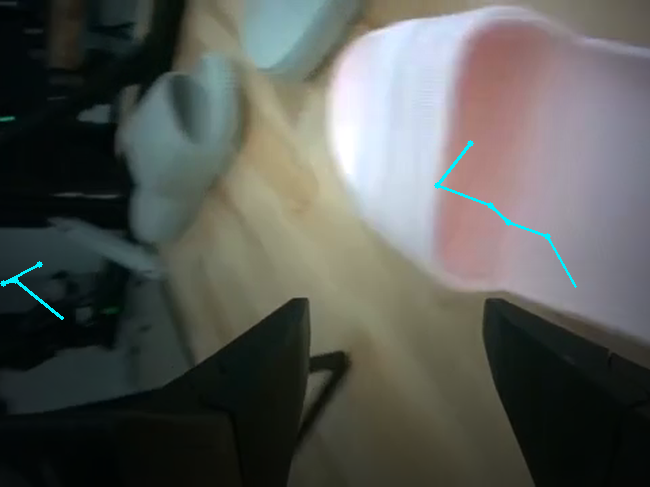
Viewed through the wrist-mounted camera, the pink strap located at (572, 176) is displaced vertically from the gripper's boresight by 19 mm up.
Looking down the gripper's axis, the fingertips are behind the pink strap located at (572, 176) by 73 mm.
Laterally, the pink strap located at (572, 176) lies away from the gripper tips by 69 mm right.
